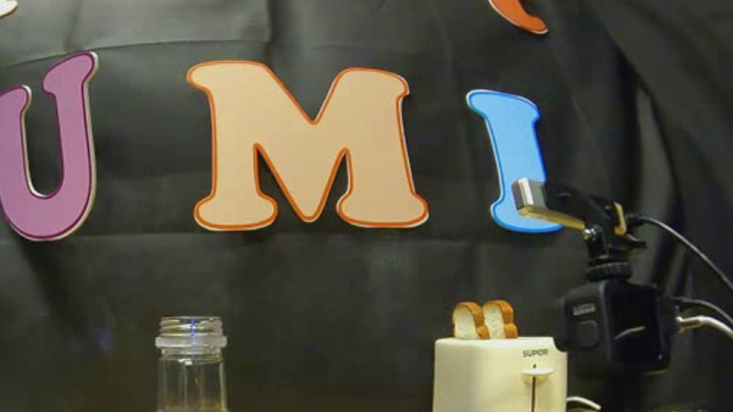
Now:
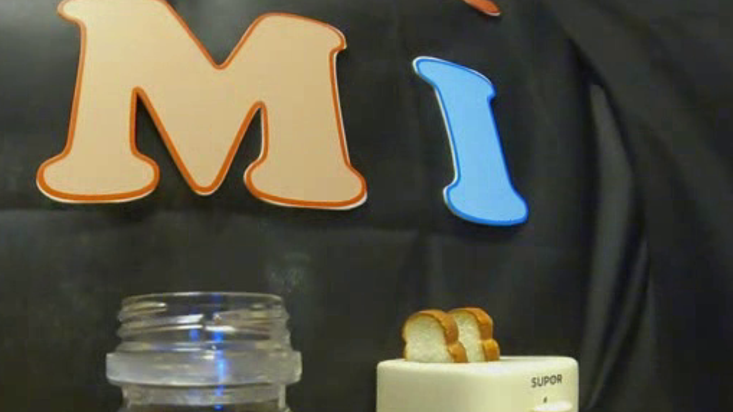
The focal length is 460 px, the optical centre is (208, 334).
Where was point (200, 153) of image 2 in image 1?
[305, 191]
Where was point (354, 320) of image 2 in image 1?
[423, 309]
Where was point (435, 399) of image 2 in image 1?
[465, 365]
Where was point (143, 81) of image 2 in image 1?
[259, 137]
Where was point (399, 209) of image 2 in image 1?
[455, 223]
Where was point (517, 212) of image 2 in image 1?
[551, 222]
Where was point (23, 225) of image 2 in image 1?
[183, 244]
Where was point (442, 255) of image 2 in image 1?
[489, 258]
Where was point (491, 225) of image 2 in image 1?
[530, 233]
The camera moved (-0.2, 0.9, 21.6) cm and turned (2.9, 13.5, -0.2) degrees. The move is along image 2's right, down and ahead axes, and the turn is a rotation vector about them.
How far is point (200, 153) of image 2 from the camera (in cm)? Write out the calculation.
Match in image 1: (305, 191)
Lens distortion: too large to triangulate
Estimated depth ≈ 44.5 cm
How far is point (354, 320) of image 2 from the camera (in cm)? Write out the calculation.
Match in image 1: (423, 309)
Lens distortion: too large to triangulate
Estimated depth ≈ 49.8 cm
